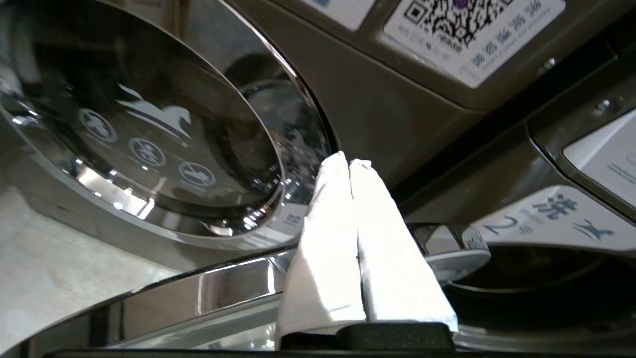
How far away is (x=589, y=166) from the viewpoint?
32.5cm

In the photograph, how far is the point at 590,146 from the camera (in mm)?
311

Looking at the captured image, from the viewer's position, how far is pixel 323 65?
28.4 centimetres

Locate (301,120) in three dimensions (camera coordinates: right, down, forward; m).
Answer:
(-0.017, -0.068, 0.347)

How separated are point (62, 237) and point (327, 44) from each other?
3.087ft

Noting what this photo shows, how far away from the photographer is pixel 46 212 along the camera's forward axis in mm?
834

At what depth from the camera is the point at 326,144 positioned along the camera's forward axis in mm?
369

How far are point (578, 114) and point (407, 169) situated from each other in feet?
0.556

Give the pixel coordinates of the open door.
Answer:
(238, 284)

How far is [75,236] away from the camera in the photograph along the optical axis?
87.2 cm

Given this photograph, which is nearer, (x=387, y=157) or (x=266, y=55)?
(x=266, y=55)

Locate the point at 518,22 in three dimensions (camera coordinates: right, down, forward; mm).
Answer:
(142, -114, 226)

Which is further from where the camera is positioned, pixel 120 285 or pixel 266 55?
pixel 120 285

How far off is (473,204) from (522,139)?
10.6 cm

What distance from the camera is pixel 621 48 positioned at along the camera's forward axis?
10.36 inches

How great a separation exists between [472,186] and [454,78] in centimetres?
18.2

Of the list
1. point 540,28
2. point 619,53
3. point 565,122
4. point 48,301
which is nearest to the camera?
point 540,28

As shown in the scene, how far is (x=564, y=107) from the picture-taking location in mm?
305
